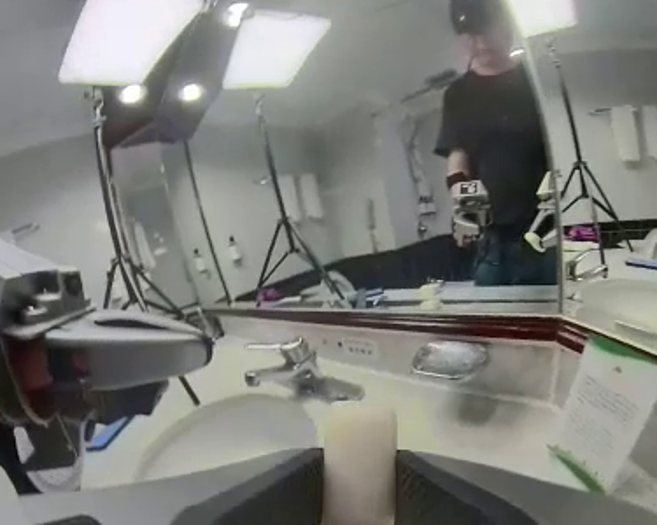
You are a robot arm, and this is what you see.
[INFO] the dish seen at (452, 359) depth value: 0.32 metres.
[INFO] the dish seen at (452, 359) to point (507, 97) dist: 0.86 metres.
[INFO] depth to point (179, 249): 1.64 metres.
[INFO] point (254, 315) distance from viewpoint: 0.85 metres.
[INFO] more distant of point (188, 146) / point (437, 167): Point (437, 167).
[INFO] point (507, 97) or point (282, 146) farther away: Point (282, 146).
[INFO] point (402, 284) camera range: 2.16 metres.
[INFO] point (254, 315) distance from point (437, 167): 2.24 metres.
